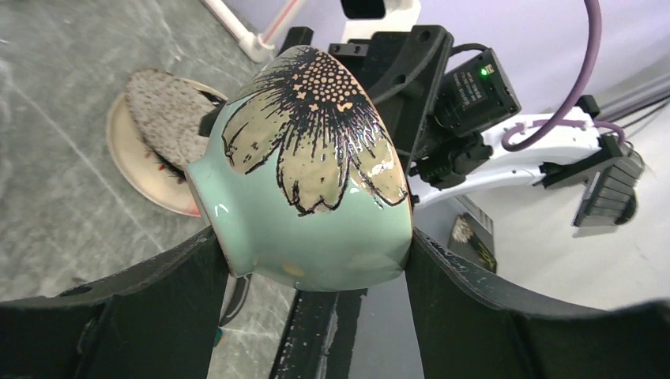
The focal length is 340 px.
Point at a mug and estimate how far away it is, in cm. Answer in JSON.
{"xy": [296, 179], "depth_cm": 11.4}
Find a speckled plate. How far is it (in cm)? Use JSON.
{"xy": [163, 189], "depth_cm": 42.0}
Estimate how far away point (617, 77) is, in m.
0.646
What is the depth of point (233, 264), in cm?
12.5
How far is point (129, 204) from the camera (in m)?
0.396
